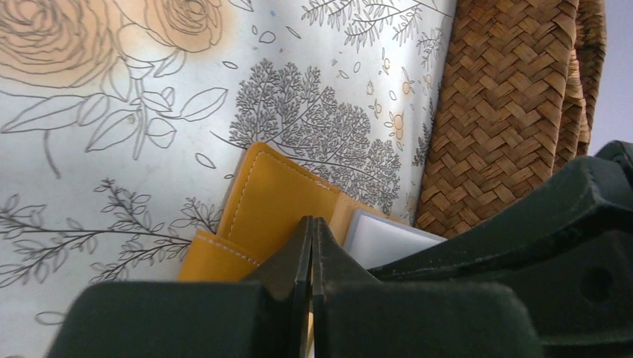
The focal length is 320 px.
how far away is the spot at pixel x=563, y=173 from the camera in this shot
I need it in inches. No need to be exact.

Roughly 4 inches.

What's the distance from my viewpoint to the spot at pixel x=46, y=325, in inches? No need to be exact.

Roughly 3 inches.

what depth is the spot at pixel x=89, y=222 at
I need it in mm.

Roughly 92 millimetres.

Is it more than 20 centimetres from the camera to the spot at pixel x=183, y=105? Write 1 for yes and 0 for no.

0

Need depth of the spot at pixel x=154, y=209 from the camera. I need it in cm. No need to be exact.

Roughly 10 centimetres.

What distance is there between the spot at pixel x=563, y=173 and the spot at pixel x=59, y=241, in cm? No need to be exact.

Roughly 15 centimetres.

